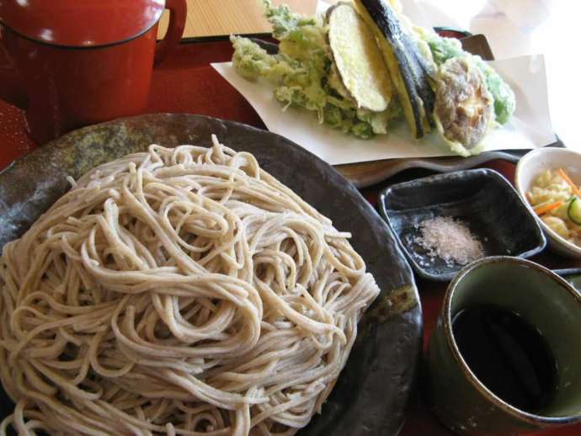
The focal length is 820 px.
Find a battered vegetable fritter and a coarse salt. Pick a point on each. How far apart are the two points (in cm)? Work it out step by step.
Battered vegetable fritter: pixel (463, 103), depth ≈ 50.3 cm
Coarse salt: pixel (449, 241), depth ≈ 46.6 cm
Difference in the image plane ≈ 8.5 cm
Depth difference = 50.3 − 46.6 = 3.7 cm
Distance = √(difference in the image plane² + depth difference²) = √(8.5² + 3.7²) = 9.3 cm
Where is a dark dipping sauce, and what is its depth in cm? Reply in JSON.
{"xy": [507, 356], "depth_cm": 38.4}
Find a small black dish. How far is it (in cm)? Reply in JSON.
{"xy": [464, 206], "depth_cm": 48.8}
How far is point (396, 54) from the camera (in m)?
0.495
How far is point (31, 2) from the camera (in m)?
0.384
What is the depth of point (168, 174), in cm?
39.2
